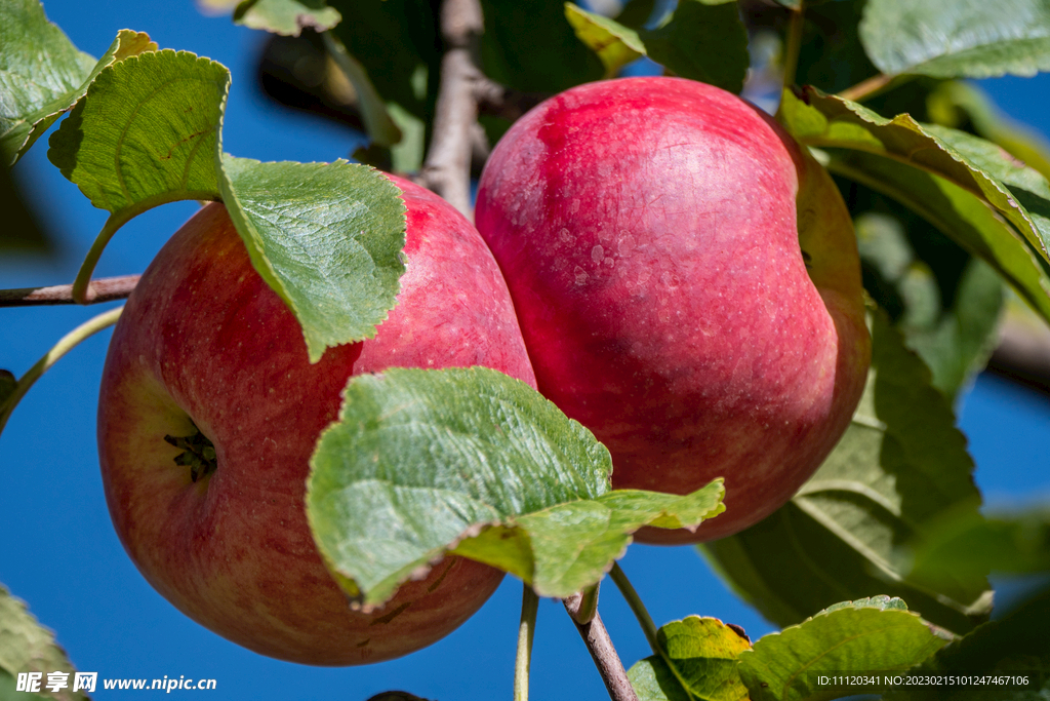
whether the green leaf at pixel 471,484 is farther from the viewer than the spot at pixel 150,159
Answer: No
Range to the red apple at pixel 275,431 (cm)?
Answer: 19.9 centimetres
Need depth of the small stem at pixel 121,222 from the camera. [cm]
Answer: 22.3 centimetres
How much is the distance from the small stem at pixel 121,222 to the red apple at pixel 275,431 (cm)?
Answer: 5.1 centimetres
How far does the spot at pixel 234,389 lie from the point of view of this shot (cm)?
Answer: 20.1 centimetres
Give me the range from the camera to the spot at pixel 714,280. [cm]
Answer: 21.4 centimetres
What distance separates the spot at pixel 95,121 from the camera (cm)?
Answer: 20.5 centimetres
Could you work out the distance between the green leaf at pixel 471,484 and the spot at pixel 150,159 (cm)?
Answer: 7.7 centimetres
